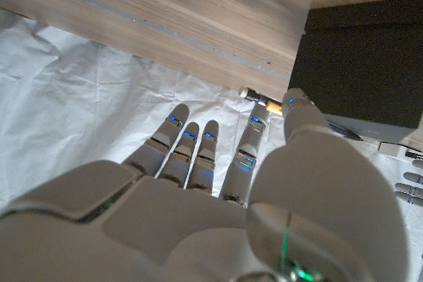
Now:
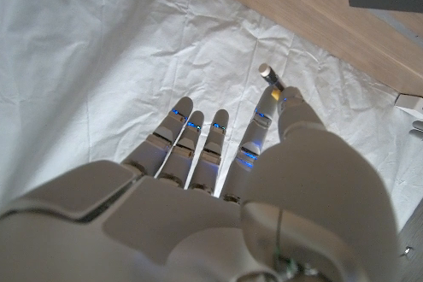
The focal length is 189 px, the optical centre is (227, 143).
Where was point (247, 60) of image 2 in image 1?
[232, 131]
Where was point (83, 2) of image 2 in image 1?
[78, 102]
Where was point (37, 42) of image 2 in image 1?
[32, 140]
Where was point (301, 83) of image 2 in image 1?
hidden
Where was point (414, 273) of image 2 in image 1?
out of view
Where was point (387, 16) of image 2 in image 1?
hidden
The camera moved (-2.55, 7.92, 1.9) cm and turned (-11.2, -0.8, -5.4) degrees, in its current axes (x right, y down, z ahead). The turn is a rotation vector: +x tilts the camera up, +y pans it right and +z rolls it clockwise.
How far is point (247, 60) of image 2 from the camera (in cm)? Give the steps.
In image 1: (232, 131)
Lens distortion: small, but non-square pixels can throw off triangulation
Depth by eye ≈ 55.2 cm
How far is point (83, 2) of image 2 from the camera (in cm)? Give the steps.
In image 1: (78, 102)
Lens distortion: small, but non-square pixels can throw off triangulation
Depth by eye ≈ 45.7 cm
